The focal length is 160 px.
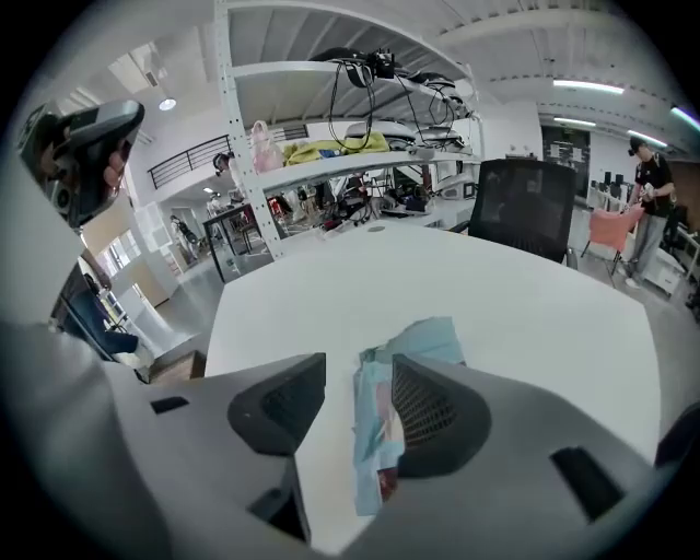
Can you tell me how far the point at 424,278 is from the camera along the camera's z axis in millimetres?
274

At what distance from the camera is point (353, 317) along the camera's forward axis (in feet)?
0.764

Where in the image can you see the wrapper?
(432, 337)

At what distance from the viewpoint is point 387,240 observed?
1.458 ft

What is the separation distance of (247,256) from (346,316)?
8.890 ft

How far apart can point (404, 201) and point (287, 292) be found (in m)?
1.118

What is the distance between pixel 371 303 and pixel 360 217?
0.682 meters

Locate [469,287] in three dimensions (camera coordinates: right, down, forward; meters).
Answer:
(0.180, 0.020, 0.231)

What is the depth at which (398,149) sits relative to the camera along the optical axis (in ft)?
2.514

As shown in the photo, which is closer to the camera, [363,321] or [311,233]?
[363,321]

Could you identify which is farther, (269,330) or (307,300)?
(307,300)

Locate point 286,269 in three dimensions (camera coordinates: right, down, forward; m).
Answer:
(-0.188, -0.013, 0.424)

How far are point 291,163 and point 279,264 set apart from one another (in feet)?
1.948

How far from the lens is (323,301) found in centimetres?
27.9

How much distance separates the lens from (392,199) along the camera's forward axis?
3.491ft

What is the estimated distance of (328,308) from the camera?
0.260 m

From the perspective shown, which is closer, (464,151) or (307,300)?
(307,300)

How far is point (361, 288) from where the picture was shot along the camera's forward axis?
28.9 centimetres
